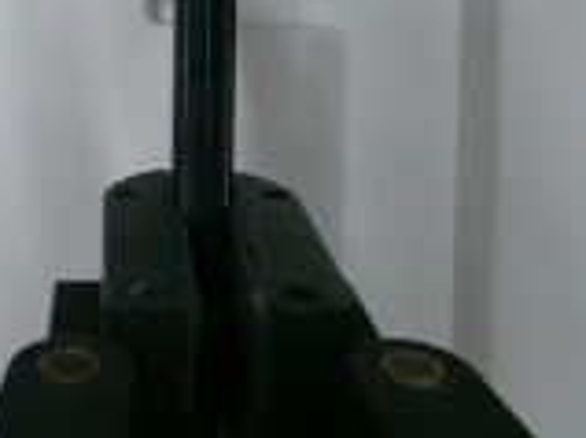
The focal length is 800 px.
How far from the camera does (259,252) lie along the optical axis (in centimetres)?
8.9

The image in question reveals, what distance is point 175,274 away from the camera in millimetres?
84

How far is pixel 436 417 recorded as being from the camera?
71mm

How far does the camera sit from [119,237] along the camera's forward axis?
91 mm

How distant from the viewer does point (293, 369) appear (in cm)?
8.0

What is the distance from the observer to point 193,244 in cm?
9.7

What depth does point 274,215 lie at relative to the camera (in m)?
0.097

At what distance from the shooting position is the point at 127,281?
0.082 meters

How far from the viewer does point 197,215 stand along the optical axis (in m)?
0.097
